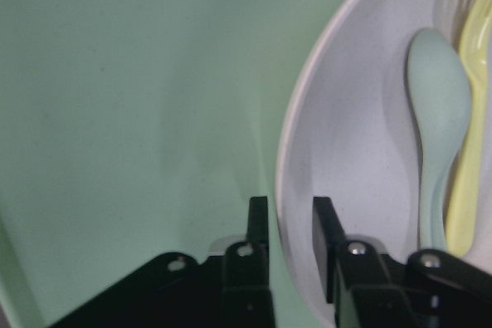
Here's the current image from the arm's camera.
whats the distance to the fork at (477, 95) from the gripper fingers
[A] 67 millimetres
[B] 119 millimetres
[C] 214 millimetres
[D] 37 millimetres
B
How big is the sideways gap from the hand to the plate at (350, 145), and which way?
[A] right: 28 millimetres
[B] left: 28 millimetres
A
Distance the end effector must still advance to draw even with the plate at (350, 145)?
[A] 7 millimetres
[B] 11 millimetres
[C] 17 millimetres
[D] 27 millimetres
D
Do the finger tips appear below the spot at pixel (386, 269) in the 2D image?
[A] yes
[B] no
B
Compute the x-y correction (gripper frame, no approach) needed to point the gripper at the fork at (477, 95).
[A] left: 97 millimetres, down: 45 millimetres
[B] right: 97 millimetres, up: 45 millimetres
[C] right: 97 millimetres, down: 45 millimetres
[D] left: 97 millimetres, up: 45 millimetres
B
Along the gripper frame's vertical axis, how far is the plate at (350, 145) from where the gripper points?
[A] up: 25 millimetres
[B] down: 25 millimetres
A
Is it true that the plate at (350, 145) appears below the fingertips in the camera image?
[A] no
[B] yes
A
